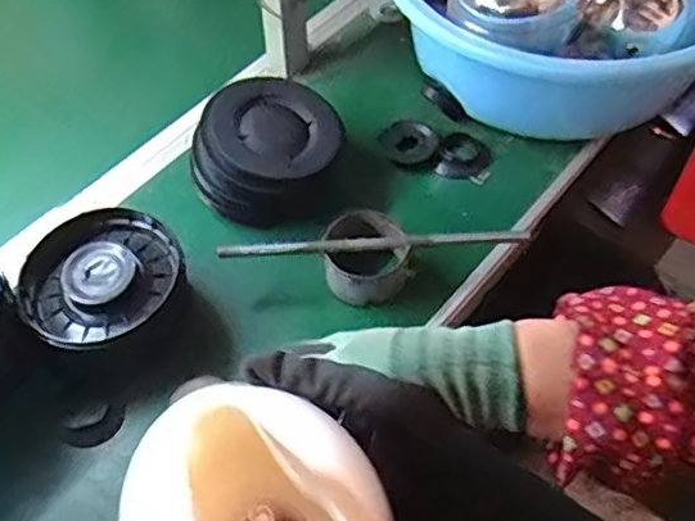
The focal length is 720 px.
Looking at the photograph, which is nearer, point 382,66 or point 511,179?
point 511,179

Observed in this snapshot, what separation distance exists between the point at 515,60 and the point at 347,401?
0.399 m

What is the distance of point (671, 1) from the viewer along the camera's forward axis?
30.01 inches

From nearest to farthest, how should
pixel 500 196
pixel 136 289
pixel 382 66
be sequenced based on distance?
pixel 136 289 < pixel 500 196 < pixel 382 66

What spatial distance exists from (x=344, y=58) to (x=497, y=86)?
0.257 metres

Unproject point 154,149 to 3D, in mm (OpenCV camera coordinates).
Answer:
(-212, -122, 778)

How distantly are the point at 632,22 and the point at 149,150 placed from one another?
52.6 centimetres

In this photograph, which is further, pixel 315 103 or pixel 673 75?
pixel 315 103

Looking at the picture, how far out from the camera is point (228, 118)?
0.696 m

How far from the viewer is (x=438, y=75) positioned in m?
0.800

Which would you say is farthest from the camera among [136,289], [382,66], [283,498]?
[382,66]

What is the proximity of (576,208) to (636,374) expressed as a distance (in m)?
0.576

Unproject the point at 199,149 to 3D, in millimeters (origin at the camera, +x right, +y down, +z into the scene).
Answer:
(-145, -109, 698)

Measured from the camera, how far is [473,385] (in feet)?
1.330

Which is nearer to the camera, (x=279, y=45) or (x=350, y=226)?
(x=350, y=226)

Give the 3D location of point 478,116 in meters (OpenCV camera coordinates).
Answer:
(0.142, -0.158, 0.806)

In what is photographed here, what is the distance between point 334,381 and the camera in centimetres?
42.3

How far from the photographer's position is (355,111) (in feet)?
2.689

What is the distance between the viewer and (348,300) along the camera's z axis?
0.676 meters

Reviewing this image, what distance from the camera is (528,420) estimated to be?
0.416m

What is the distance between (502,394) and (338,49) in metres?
0.627

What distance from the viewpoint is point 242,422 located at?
306 millimetres

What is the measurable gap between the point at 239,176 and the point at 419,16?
241 mm
